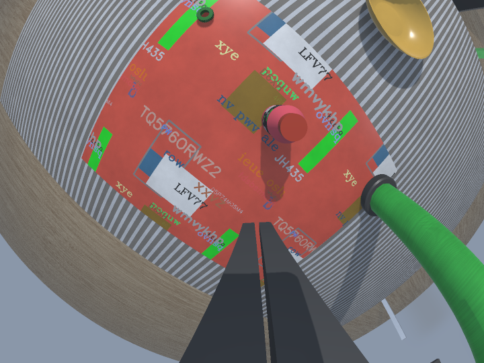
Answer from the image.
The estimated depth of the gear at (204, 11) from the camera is 8.1 inches.
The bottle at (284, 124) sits 4.8 inches from the gripper's fingertips.
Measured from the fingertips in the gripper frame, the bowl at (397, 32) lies 11.5 inches right, 9.9 inches up and 8.3 inches forward.
